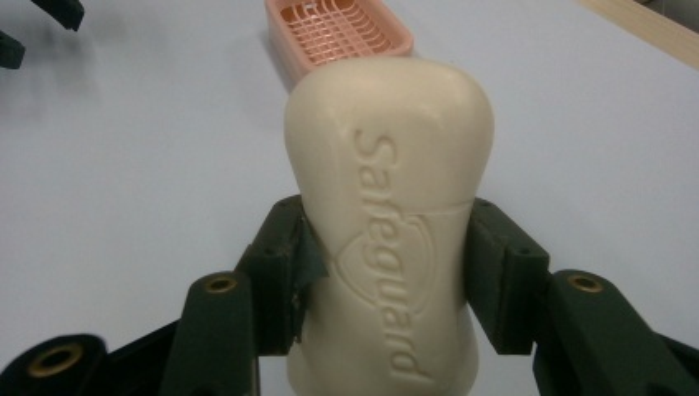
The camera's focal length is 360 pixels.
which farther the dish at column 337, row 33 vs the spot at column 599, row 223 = dish at column 337, row 33
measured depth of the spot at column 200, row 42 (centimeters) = 30.8
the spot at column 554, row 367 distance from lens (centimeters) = 6.5
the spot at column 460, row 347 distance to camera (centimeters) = 8.8
